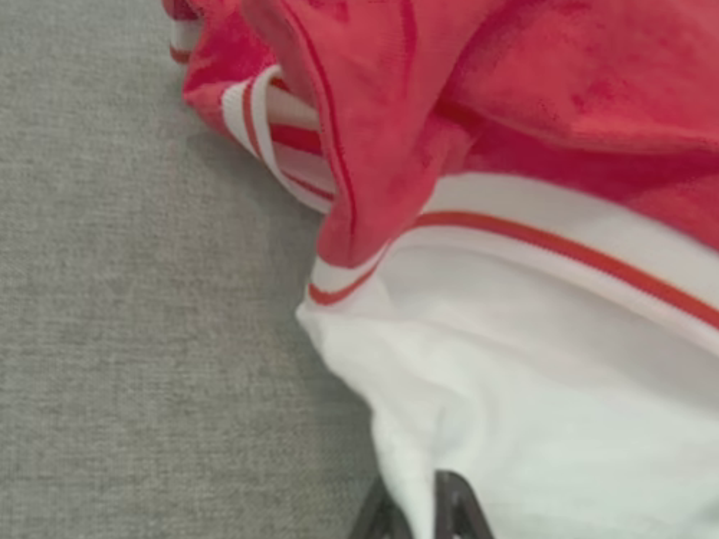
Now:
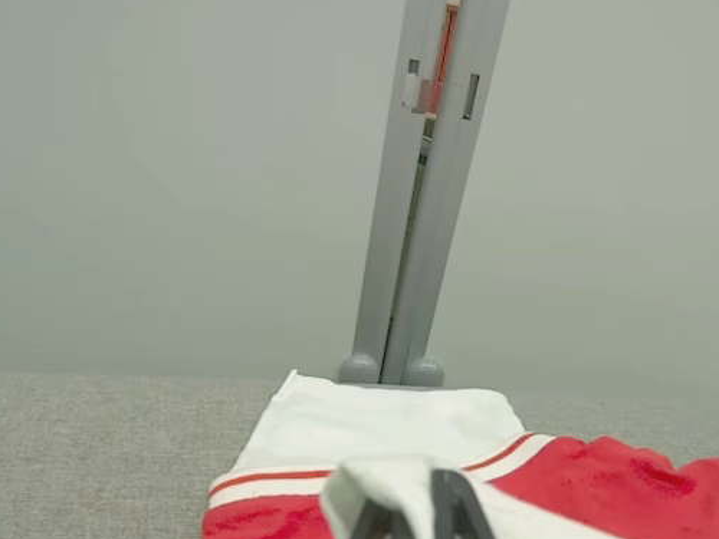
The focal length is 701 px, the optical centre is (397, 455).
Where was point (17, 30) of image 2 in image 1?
out of view
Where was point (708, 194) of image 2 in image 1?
out of view
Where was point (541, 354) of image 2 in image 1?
hidden
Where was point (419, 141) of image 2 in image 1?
out of view
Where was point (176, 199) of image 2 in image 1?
out of view
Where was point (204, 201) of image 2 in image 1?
out of view
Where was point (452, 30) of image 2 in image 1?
out of view
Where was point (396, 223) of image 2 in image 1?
out of view
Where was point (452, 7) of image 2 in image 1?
out of view
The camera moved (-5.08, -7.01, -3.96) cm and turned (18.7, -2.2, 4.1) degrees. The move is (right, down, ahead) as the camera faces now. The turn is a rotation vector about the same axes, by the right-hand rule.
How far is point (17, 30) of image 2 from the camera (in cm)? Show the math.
In image 1: out of view, so can't triangulate
Estimated depth ≈ 47.5 cm
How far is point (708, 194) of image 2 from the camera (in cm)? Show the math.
In image 1: out of view, so can't triangulate
Estimated depth ≈ 67.2 cm
